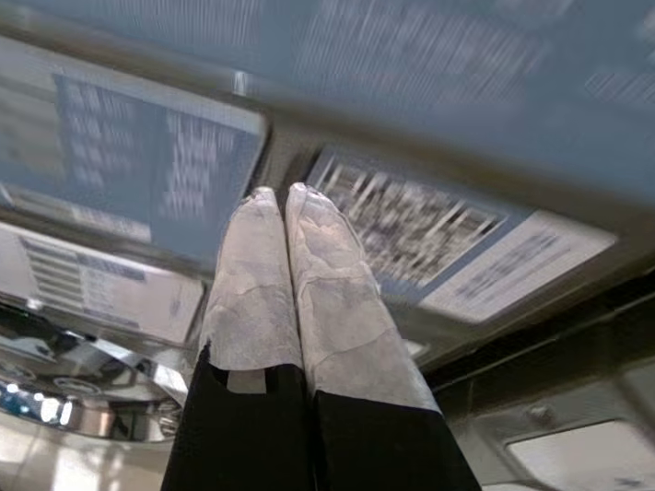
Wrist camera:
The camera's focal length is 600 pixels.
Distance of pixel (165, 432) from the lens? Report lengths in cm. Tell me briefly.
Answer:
Its depth is about 73.0 centimeters.
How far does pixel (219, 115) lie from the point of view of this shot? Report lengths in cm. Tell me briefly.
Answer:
Estimated at 17.2 centimeters.
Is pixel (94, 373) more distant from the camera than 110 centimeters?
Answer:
no
